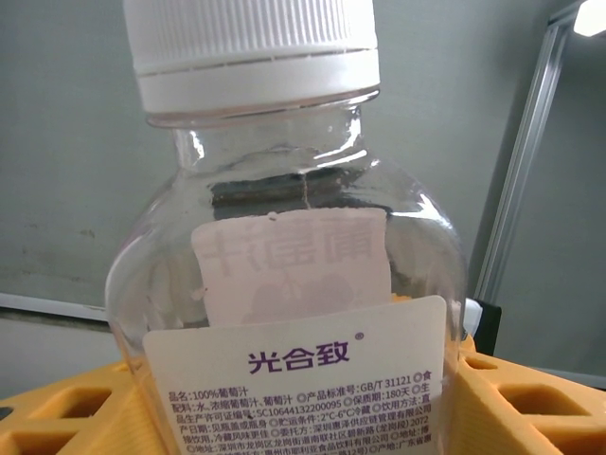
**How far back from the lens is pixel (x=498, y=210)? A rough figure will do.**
about 77 cm

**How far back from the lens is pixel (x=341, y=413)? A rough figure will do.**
about 6 cm

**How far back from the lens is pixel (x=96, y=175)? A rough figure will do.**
about 72 cm

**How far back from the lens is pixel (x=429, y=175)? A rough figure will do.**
about 77 cm

